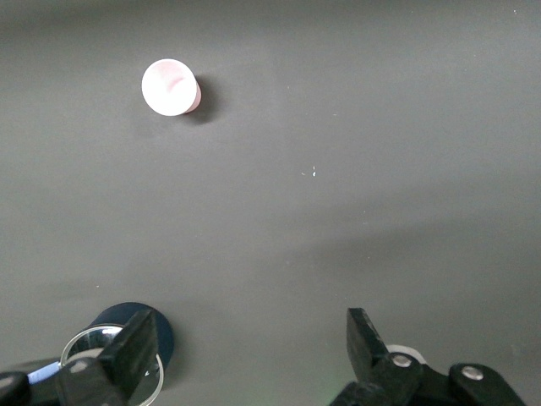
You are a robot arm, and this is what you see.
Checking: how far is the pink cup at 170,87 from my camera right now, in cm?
51.4 centimeters
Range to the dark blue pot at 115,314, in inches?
22.7 inches
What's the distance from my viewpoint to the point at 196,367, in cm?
63.6 centimeters
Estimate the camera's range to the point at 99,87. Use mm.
531 millimeters
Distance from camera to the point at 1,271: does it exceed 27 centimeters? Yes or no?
yes
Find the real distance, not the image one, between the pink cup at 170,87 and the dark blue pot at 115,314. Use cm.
40.0 centimeters
